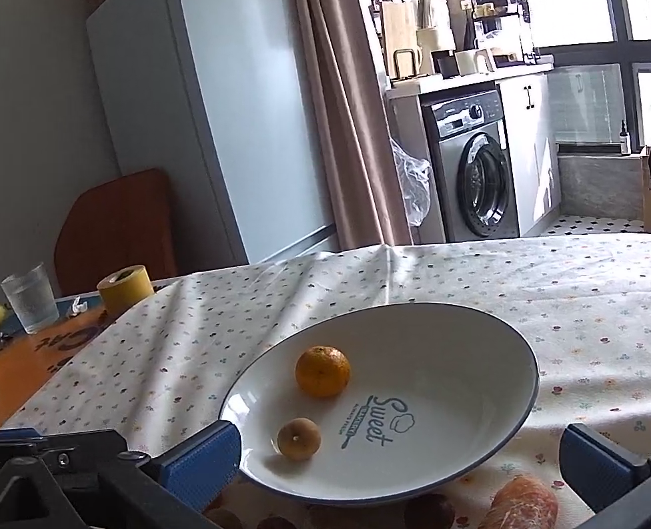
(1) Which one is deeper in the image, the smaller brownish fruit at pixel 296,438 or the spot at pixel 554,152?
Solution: the spot at pixel 554,152
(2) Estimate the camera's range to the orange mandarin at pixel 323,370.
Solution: roughly 13.7 inches
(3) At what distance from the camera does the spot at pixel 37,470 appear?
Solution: roughly 3.1 inches
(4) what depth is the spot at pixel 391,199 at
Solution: roughly 59.0 inches
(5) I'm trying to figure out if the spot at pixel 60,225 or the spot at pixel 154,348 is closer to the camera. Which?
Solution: the spot at pixel 154,348
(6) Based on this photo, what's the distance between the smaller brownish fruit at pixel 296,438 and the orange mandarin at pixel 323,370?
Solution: roughly 2.6 inches
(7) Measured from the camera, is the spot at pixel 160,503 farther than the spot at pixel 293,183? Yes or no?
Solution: no
